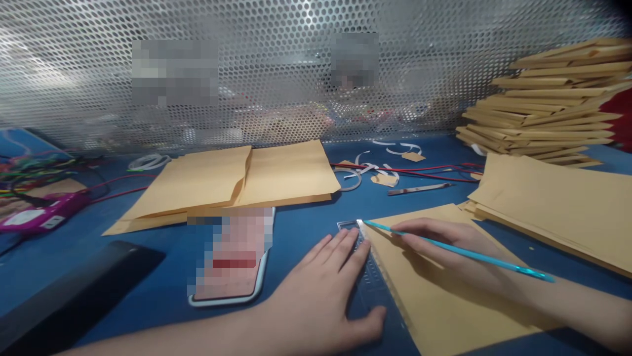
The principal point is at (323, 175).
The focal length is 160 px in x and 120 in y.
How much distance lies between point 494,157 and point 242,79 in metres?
0.759

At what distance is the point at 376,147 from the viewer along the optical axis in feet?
1.520

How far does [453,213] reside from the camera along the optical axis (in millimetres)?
266

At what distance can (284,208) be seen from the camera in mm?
300

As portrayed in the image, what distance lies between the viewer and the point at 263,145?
0.501 m

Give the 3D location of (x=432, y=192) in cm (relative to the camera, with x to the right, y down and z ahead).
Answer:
(20.6, 4.2, 30.3)

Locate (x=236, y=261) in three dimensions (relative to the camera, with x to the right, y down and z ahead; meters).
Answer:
(-0.132, 0.174, 0.243)

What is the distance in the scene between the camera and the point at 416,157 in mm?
404

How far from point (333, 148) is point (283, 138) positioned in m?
0.163

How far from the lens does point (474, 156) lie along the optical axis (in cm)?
38.4

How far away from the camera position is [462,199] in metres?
0.285

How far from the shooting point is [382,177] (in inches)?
13.96

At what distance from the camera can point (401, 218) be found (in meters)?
0.264

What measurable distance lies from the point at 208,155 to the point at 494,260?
0.595 m

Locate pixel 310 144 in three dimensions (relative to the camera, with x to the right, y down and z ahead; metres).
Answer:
(-0.040, -0.123, 0.465)
